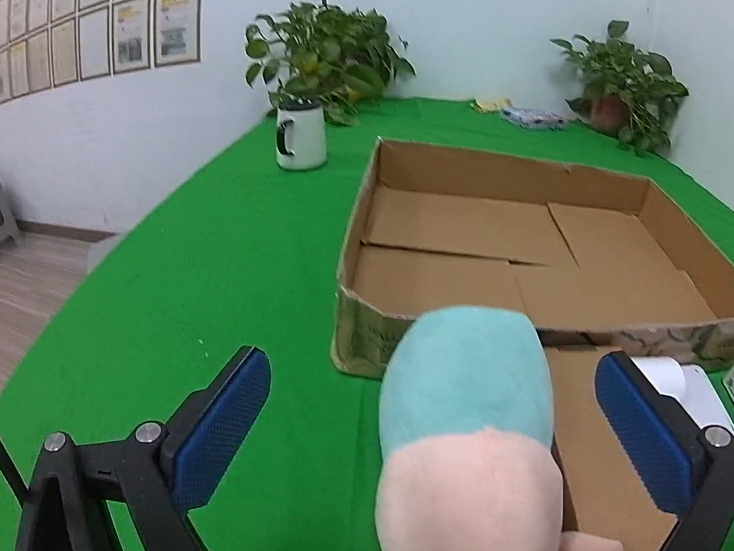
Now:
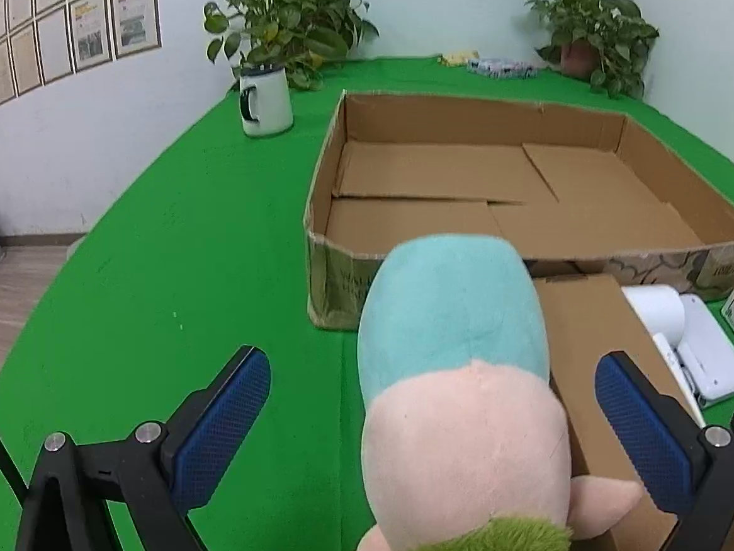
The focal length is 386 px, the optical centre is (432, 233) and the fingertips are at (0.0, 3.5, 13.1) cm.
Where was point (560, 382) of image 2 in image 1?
[561, 447]
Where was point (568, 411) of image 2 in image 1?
[565, 476]
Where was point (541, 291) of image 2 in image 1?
[553, 364]
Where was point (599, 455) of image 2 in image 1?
[588, 516]
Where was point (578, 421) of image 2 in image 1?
[574, 483]
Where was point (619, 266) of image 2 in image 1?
[628, 338]
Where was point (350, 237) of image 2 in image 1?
[378, 290]
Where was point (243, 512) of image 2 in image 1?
[254, 536]
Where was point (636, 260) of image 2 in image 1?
[644, 334]
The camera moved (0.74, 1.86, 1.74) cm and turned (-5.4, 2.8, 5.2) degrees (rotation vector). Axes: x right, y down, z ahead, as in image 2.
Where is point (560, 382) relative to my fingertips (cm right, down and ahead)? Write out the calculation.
Match in image 1: (561, 447)
Lens distortion: too large to triangulate
Depth by eye ≈ 17.0 cm
Right of the camera ≈ 6.2 cm
Down from the camera ≈ 7.2 cm
From the fingertips = (right, down, depth) - fingertips = (6.2, 7.2, 17.0) - (0.0, 3.5, 13.1) = (6.2, 3.7, 3.9) cm
Would closing now pinch that exact spot? no
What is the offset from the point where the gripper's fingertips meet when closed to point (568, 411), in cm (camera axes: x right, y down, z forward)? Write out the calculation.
Match in image 1: (565, 476)
Lens distortion: too large to triangulate
Depth by eye ≈ 15.5 cm
Right of the camera ≈ 6.2 cm
Down from the camera ≈ 8.1 cm
From the fingertips = (right, down, depth) - fingertips = (6.2, 8.1, 15.5) - (0.0, 3.5, 13.1) = (6.2, 4.6, 2.4) cm
Would closing now pinch that exact spot? no
